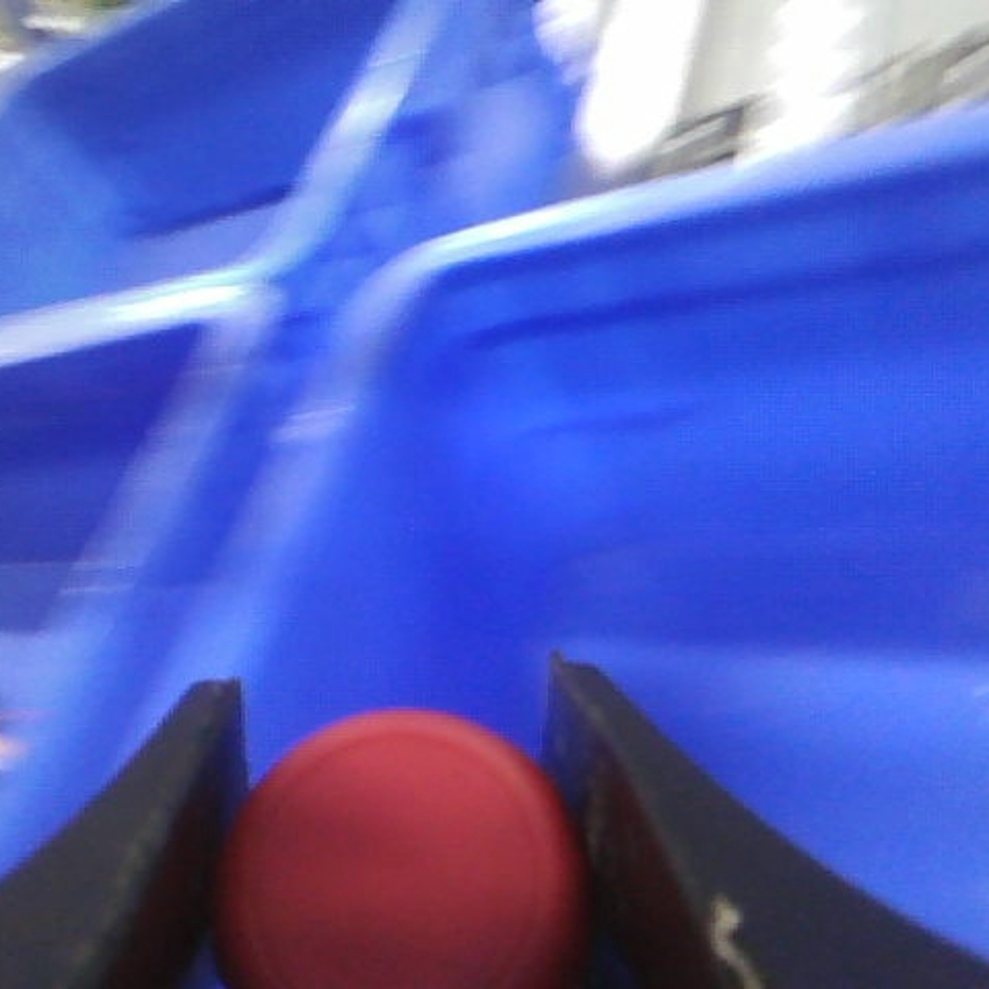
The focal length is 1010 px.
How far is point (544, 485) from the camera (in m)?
0.369
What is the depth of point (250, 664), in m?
0.249
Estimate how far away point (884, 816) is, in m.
0.298
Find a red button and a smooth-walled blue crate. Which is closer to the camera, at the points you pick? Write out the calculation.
Red button: at (406, 856), depth ≈ 9.1 cm
Smooth-walled blue crate: at (695, 433), depth ≈ 32.7 cm
Comparison: 9.1 < 32.7
Closer: red button
